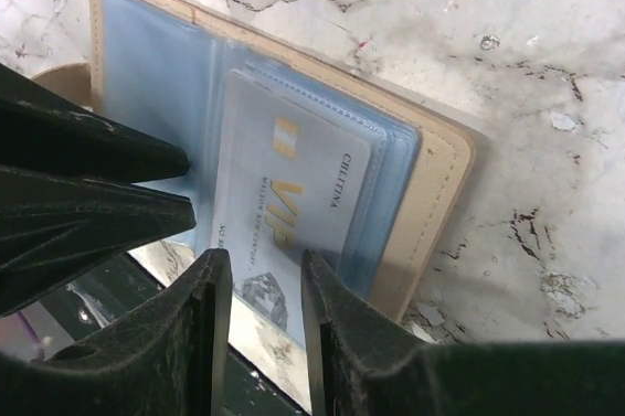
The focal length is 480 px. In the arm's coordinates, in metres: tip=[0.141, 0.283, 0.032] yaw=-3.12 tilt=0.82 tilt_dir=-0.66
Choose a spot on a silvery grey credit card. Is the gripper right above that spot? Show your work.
Silvery grey credit card: at (294, 160)
Where the gripper would land: (287, 246)
Offset right in the picture ≈ 0.005 m
Offset up in the picture ≈ 0.031 m
Picture right, in the arm's axes = (cos(yaw), sin(yaw)) = (cos(-3.12), sin(-3.12)) = (-1.000, -0.022)
Picture up, in the arm's axes = (-sin(yaw), cos(yaw)) = (0.022, -1.000)
Move = offset right * picture right + offset up * picture up = 0.005 * (-1.000, -0.022) + 0.031 * (0.022, -1.000) = (-0.004, -0.031) m
Goal = tip + move = (0.141, 0.283) + (-0.004, -0.031) = (0.137, 0.252) m
Length of the move = sqrt((-0.004)^2 + (-0.031)^2) = 0.031 m
Lined up (within 0.02 m)? 0.031 >= 0.02, so no
